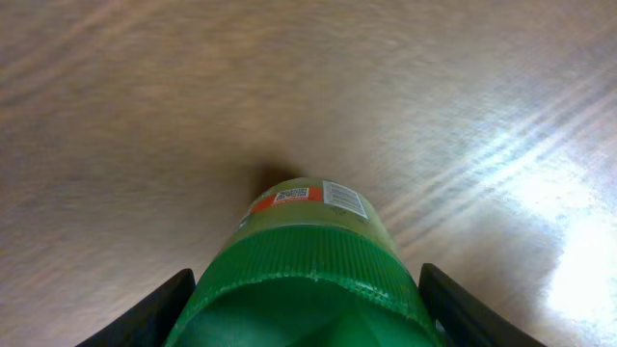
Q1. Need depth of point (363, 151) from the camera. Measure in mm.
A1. Roughly 160 mm

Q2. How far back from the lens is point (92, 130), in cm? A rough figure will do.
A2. Roughly 14 cm

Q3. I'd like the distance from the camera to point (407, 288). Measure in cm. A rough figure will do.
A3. Roughly 7 cm

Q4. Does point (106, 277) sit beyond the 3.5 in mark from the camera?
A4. Yes

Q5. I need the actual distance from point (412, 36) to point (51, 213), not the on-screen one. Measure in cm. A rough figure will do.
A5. Roughly 19 cm

